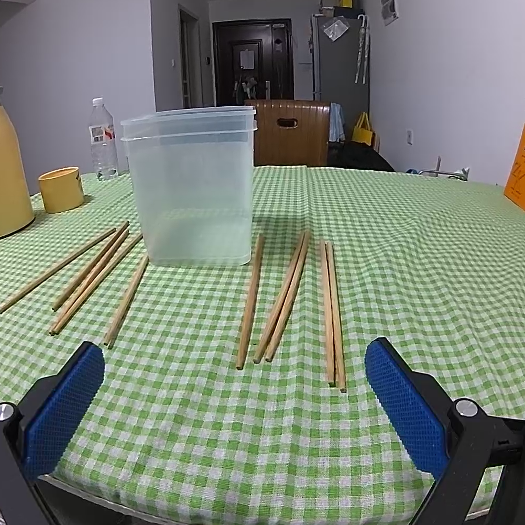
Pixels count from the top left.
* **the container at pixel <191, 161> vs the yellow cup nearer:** The container.
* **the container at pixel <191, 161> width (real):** 0.131 meters.
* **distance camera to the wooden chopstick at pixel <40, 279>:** 0.359 meters.
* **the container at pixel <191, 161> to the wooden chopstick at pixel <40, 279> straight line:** 0.243 meters.
